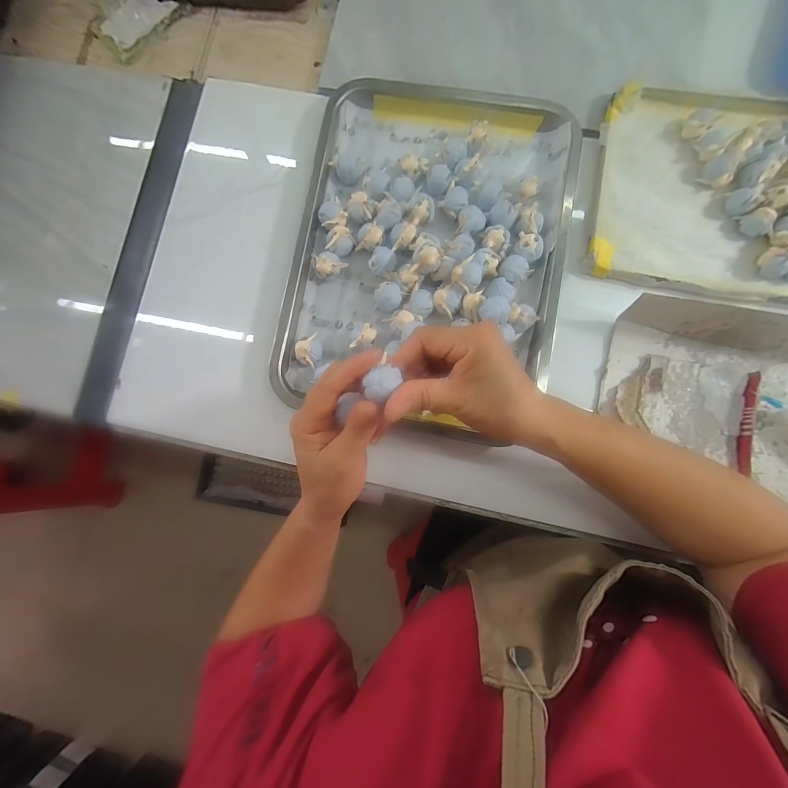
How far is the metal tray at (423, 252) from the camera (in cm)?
35.9
